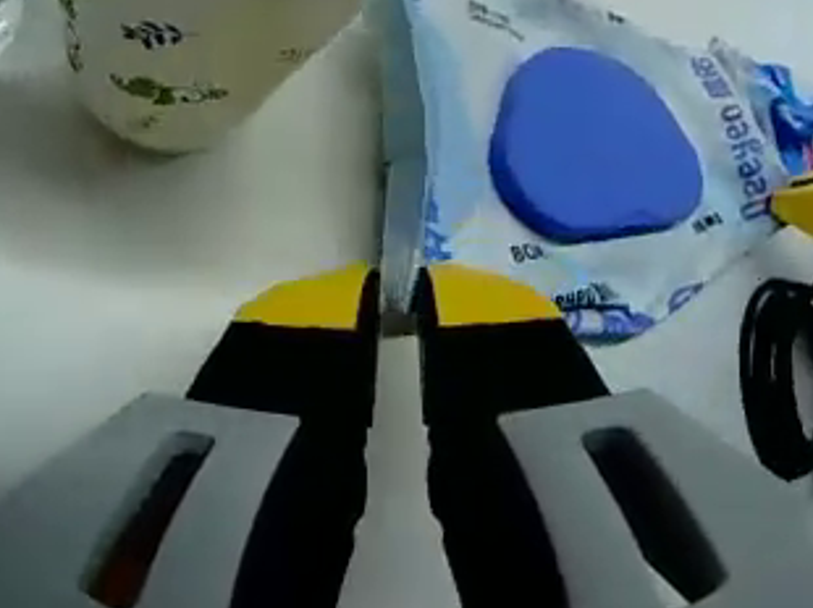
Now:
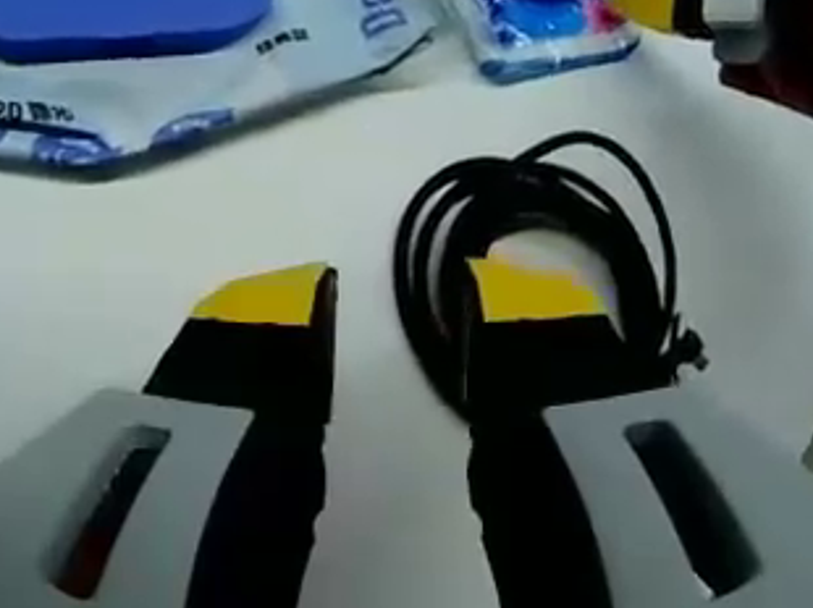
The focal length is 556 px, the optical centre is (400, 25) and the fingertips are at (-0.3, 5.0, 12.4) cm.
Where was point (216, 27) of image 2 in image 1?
[682, 213]
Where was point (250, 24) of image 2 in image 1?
[692, 209]
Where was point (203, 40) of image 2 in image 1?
[668, 221]
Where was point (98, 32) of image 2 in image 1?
[624, 218]
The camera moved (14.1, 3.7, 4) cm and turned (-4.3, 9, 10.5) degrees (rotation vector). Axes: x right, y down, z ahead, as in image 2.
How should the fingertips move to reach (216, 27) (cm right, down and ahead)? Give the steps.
In image 1: (682, 213)
Lens distortion: too large to triangulate
Depth by eye ≈ 16.2 cm
Right of the camera ≈ -5.6 cm
Down from the camera ≈ 0.1 cm
From the fingertips = (right, down, depth) - fingertips = (-5.6, 0.1, 16.2) - (-0.3, 5.0, 12.4) = (-5.3, -4.9, 3.8) cm
Between the fingers? no
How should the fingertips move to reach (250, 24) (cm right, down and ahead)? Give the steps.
In image 1: (692, 209)
Lens distortion: too large to triangulate
Depth by eye ≈ 17.1 cm
Right of the camera = (x - centre x) · depth / focal length = (250 - 400) · 17.1 / 556 = -4.6 cm
Down from the camera = (y - centre y) · depth / focal length = (24 - 25) · 17.1 / 556 = 0.0 cm
From the fingertips = (right, down, depth) - fingertips = (-4.6, 0.0, 17.1) - (-0.3, 5.0, 12.4) = (-4.3, -5.0, 4.7) cm
Between the fingers? no
